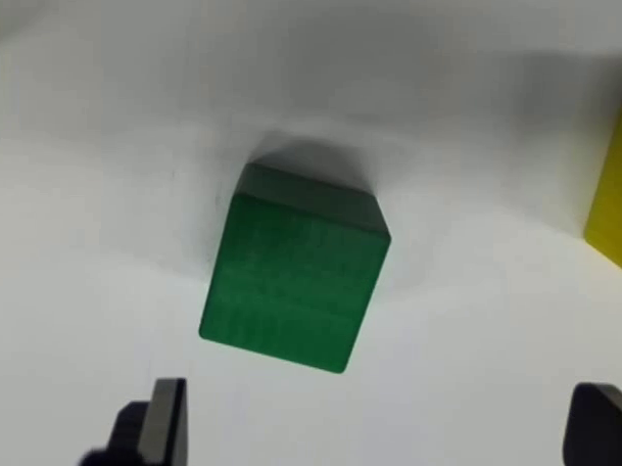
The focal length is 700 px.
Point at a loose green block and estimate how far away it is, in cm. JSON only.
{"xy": [293, 277], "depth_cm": 21.5}
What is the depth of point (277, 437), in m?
0.30
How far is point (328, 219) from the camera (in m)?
0.21
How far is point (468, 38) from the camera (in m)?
0.23
